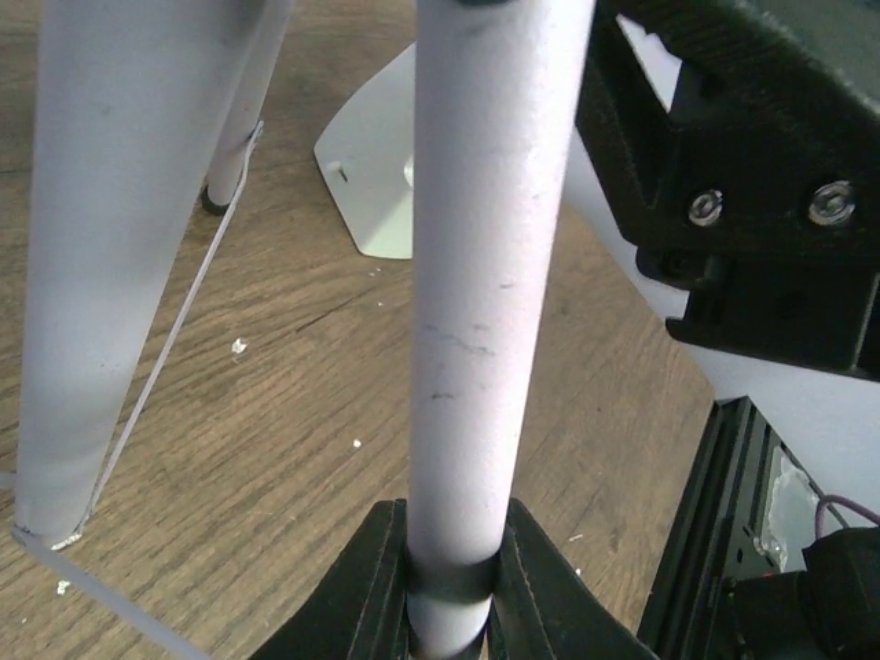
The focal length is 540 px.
How should the TCP move, along its own three axes, to reach the leg at pixel (499, 65)? Answer in a sentence.
=> Head 0.003 m to the right, 0.073 m up and 0.029 m back.
